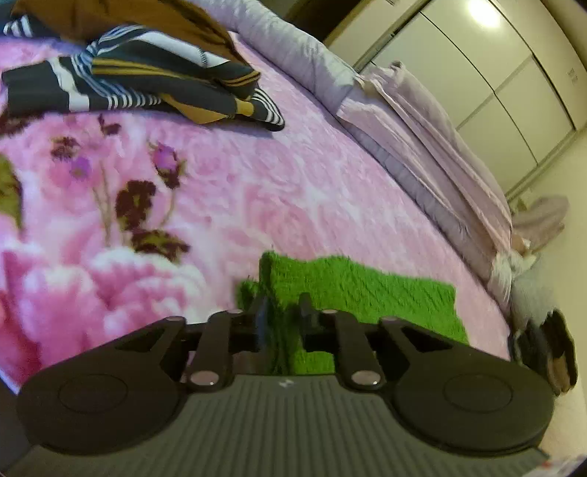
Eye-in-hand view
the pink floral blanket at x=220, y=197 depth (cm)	23.1
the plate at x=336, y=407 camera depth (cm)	Not in this picture.
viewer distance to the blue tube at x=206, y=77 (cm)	Not in the image.
